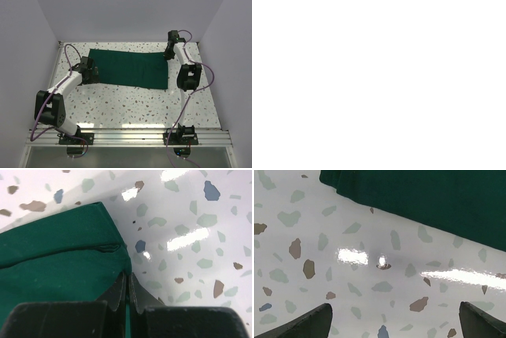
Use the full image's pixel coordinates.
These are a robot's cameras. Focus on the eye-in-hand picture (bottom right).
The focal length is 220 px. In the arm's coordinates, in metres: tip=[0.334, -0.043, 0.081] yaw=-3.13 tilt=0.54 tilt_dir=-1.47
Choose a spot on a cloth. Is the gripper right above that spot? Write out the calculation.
Cloth: pixel (477, 184)
Spot straight below the gripper: (402, 273)
Offset right in the picture ≈ 0.064 m
Offset up in the picture ≈ 0.082 m
Picture right, in the arm's axes = (cos(yaw), sin(yaw)) = (cos(-3.13), sin(-3.13)) = (-1.000, -0.012)
Picture up, in the arm's axes = (-sin(yaw), cos(yaw)) = (0.012, -1.000)
Move = offset right * picture right + offset up * picture up = 0.064 * (-1.000, -0.012) + 0.082 * (0.012, -1.000) = (-0.063, -0.083) m
New position = tip + move = (0.334, -0.043) + (-0.063, -0.083) = (0.271, -0.126) m
Length of the move = sqrt((-0.063)^2 + (-0.083)^2) = 0.104 m
Lined up (within 0.02 m)? 0.104 >= 0.02, so no
